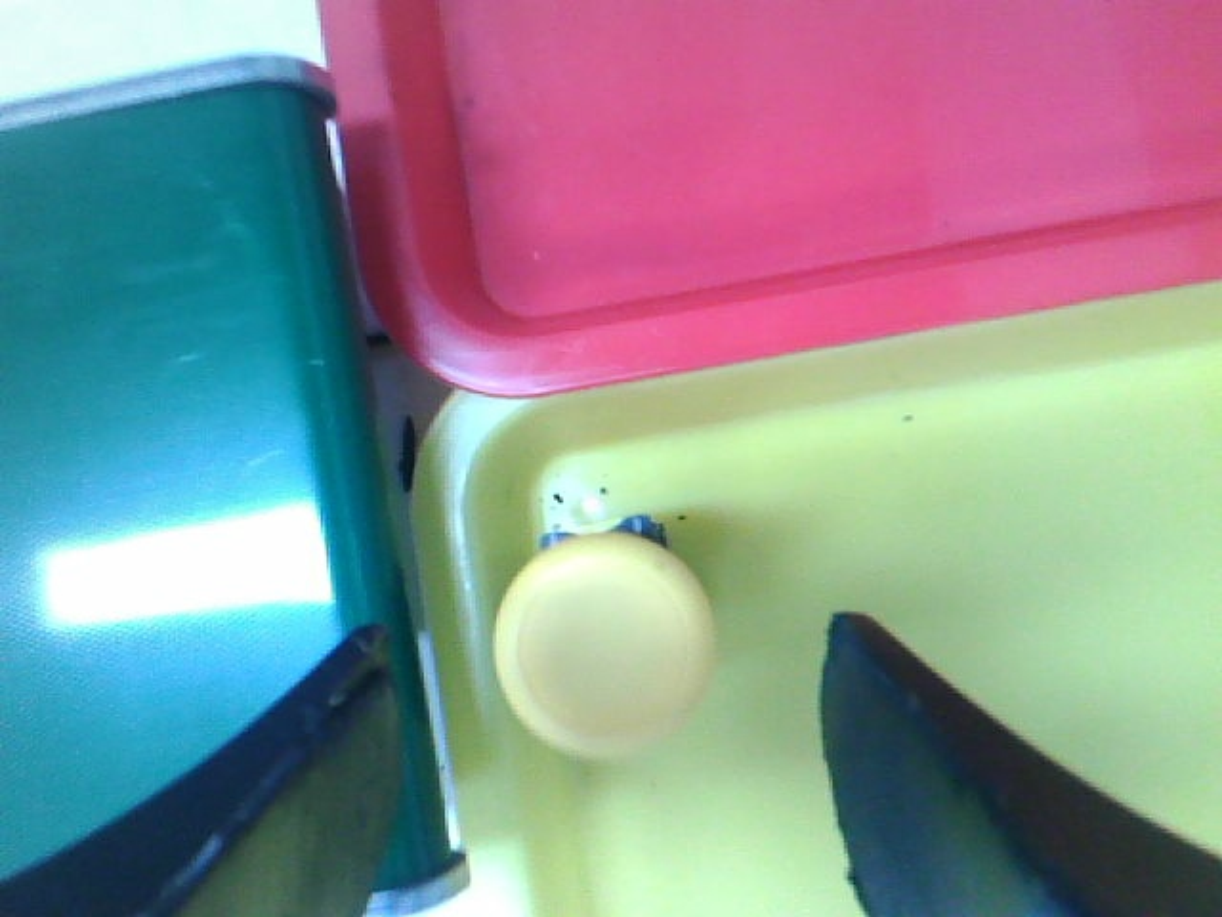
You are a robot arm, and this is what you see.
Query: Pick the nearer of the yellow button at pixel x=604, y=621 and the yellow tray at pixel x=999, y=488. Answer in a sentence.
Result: Between the yellow button at pixel x=604, y=621 and the yellow tray at pixel x=999, y=488, the lens is nearest to the yellow button.
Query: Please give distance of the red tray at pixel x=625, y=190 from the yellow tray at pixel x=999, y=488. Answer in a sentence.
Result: The straight-line distance between the red tray at pixel x=625, y=190 and the yellow tray at pixel x=999, y=488 is 12.1 cm.
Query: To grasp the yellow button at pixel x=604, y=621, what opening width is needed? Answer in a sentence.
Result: The yellow button at pixel x=604, y=621 is roughly 3.8 cm across.
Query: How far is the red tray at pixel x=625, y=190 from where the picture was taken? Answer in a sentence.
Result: In camera coordinates, the red tray at pixel x=625, y=190 has a depth of 24.3 cm.
